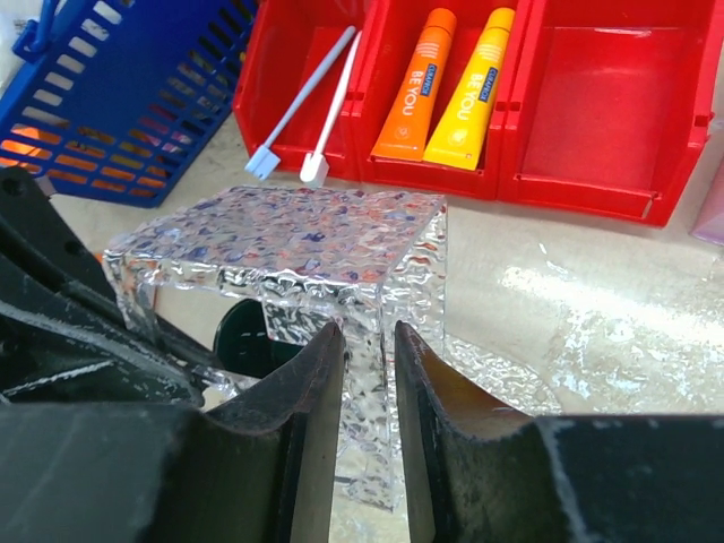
Judge whether the point at (503, 163) lies more than 0.17 meters away from the camera. Return JSON.
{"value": true}
Which is further into the scene, the point at (369, 282) or the point at (524, 226)? Return JSON.
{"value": "point at (524, 226)"}
Checking: how far is the point at (674, 236) from my camera right now (m)? Return JSON.
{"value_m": 0.335}
What's the spatial distance between the point at (674, 236) and the point at (503, 163) (m)? Return JSON.
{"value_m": 0.143}
Quick one: depth of the point at (285, 279) (m)? Return JSON.
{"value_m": 0.127}
Which is more close to camera, the point at (74, 236) or the point at (246, 367)? Return JSON.
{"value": "point at (74, 236)"}
